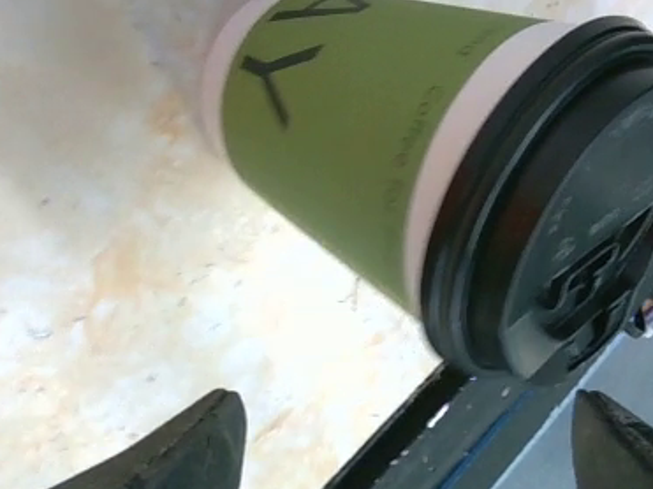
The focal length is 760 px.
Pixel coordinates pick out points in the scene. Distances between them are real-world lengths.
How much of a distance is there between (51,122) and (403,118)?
9.3 centimetres

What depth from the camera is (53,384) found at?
0.24 m

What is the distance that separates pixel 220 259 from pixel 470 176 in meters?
0.12

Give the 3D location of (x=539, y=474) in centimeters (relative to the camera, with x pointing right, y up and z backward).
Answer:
(16.0, -17.2, -54.7)

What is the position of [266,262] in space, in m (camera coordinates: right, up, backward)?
(-0.021, -0.007, -0.278)

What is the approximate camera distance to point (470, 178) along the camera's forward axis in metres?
0.16

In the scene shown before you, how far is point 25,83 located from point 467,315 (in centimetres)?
12.2

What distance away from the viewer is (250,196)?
260mm

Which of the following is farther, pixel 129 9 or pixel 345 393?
pixel 345 393

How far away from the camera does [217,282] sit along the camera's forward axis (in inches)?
10.45

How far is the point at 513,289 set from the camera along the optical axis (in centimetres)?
15.7

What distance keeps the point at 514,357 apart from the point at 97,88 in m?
0.13

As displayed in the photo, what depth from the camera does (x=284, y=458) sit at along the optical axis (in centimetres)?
33.2

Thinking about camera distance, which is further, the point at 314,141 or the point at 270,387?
the point at 270,387

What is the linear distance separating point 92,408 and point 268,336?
0.07 metres

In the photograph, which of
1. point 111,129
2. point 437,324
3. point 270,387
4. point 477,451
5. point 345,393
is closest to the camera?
point 437,324

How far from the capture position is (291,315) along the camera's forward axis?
0.30 metres

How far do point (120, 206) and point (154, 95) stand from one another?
0.03m

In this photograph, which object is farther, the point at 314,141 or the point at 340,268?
the point at 340,268

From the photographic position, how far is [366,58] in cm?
18.9

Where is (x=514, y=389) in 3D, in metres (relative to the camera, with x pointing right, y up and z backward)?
(0.118, -0.090, -0.460)

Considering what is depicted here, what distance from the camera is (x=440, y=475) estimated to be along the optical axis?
442 mm

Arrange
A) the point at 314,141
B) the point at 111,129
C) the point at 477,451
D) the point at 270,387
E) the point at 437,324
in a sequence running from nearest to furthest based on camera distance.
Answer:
1. the point at 437,324
2. the point at 314,141
3. the point at 111,129
4. the point at 270,387
5. the point at 477,451
